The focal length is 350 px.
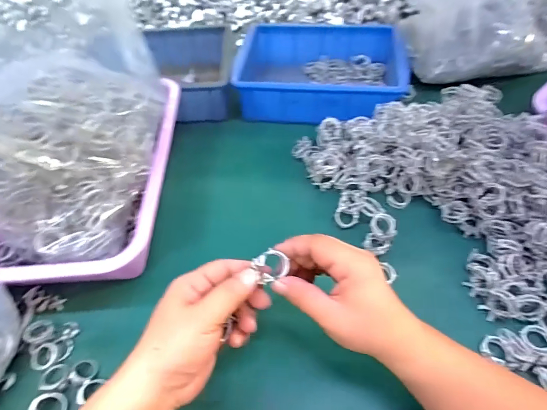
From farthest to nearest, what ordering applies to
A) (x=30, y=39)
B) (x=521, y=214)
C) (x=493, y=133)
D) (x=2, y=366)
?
1. (x=30, y=39)
2. (x=493, y=133)
3. (x=521, y=214)
4. (x=2, y=366)

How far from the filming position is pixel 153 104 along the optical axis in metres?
0.398

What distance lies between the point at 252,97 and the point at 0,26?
1.825ft

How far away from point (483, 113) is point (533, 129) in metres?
0.063

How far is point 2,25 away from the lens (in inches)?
26.81

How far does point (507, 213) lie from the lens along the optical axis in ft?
1.241

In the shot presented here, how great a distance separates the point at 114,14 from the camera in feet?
2.275

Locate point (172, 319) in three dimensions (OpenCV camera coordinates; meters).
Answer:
(-0.071, 0.080, 0.249)

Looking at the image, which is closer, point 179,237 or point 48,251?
point 48,251

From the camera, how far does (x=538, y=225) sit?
1.175 ft

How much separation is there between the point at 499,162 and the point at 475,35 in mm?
231

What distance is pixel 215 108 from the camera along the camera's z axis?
1.768 feet

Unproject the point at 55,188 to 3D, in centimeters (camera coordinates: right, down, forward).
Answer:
(-20.6, -1.5, 33.5)

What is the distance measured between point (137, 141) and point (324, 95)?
0.266 m

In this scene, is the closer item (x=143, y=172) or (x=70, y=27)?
(x=143, y=172)

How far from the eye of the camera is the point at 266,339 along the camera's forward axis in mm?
338

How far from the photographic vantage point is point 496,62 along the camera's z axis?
0.516 metres

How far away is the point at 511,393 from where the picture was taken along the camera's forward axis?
25.2 cm

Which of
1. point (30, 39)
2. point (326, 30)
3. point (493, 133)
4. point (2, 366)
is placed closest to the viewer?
point (2, 366)

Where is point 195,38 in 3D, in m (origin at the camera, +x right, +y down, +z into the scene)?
(-0.137, -0.295, 0.628)

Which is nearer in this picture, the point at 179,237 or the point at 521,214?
the point at 521,214

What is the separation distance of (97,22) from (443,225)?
0.716 m

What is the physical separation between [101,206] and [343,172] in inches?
10.89
